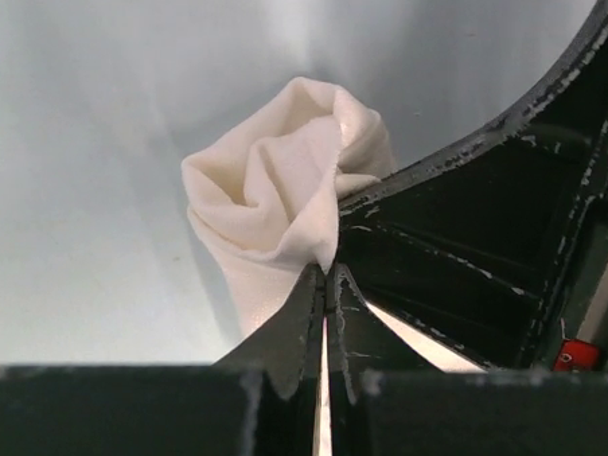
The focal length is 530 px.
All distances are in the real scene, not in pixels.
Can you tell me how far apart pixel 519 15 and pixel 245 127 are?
105 millimetres

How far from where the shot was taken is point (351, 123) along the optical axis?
14.8 centimetres

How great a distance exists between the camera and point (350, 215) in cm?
14.1

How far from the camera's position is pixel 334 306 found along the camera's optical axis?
11.1cm

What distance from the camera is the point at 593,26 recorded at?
0.098 metres

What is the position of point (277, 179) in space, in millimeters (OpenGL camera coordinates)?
(-7, 14, -148)

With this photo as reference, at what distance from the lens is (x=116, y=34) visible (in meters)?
0.148

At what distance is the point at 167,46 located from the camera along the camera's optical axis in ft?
0.498

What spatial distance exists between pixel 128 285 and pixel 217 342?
0.038 m

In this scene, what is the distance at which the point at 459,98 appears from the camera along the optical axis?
0.594 ft

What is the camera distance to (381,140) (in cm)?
15.4

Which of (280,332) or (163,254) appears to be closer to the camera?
(280,332)

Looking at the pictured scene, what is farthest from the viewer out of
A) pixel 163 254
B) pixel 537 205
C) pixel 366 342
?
pixel 163 254

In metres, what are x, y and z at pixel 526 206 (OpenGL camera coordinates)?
(0.051, 0.005, -0.118)

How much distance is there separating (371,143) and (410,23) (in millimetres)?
47

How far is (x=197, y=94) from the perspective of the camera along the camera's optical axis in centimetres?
15.9

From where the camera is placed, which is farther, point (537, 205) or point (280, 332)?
point (537, 205)

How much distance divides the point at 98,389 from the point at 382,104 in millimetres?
155

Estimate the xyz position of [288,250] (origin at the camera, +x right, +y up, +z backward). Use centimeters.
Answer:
(-0.4, -0.6, -14.3)

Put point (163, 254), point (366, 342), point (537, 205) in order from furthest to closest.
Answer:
point (163, 254) > point (537, 205) > point (366, 342)

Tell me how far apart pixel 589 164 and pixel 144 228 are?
128 millimetres

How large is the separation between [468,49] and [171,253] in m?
0.122

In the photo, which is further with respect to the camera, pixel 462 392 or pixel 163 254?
pixel 163 254
